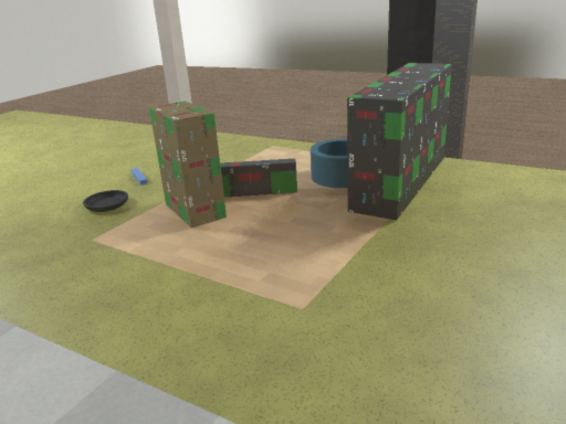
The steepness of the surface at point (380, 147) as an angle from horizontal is 90°.
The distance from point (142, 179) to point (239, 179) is 18.7 cm.
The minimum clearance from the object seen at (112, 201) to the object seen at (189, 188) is 6.0 cm.
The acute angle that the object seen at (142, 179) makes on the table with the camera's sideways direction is 62°.
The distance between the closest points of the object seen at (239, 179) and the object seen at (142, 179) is 14.1 cm.
